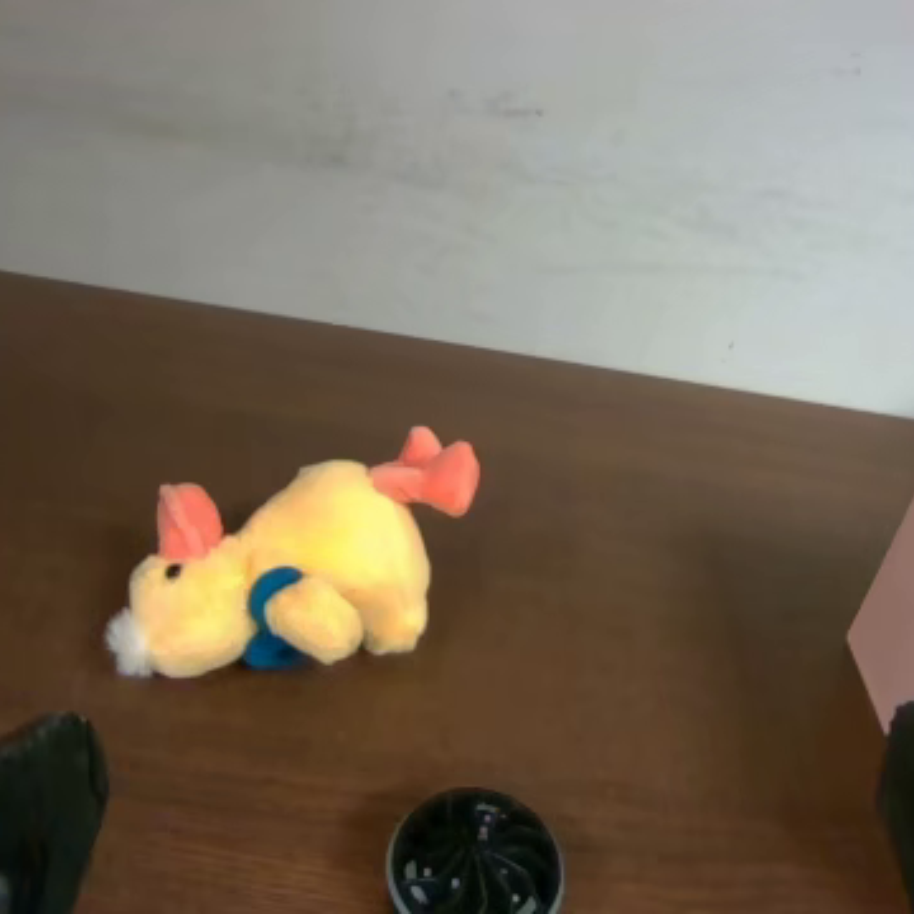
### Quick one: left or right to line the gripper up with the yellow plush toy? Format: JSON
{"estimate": "left"}

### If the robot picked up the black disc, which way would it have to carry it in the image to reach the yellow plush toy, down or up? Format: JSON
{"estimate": "up"}

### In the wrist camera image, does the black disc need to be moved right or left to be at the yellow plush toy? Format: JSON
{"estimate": "left"}

